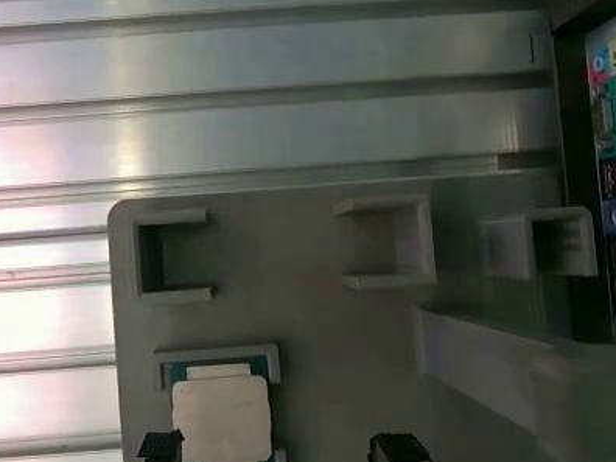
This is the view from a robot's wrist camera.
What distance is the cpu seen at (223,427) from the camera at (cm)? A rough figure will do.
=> ~27 cm
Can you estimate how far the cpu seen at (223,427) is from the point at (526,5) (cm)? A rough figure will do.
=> ~25 cm
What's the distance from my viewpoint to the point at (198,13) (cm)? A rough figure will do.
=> ~30 cm
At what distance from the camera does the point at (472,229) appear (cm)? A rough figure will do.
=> ~30 cm
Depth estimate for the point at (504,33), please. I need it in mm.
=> ~314 mm
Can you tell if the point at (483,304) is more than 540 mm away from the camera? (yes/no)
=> no
